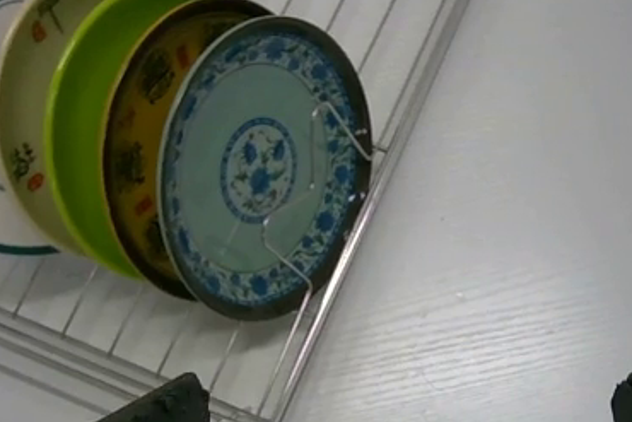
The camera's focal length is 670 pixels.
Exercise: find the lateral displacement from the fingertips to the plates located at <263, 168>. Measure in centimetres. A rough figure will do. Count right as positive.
-7
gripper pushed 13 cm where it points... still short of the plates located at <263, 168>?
Yep.
